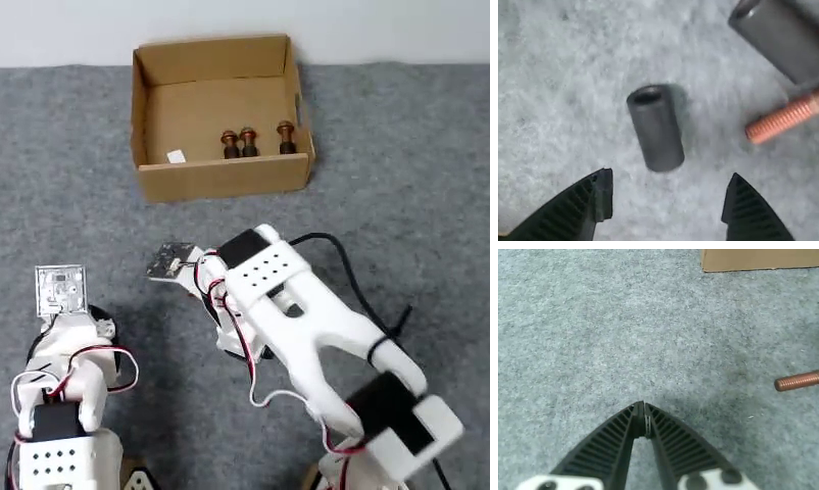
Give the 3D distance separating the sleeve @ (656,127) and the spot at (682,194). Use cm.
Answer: 5.5
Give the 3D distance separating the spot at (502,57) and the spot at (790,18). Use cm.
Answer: 11.1
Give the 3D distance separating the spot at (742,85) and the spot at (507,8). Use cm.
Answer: 9.7
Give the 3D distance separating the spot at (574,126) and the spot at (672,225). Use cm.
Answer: 8.1
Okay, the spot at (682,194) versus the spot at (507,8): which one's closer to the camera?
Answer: spot at (507,8)
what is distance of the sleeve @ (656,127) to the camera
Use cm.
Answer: 13.3
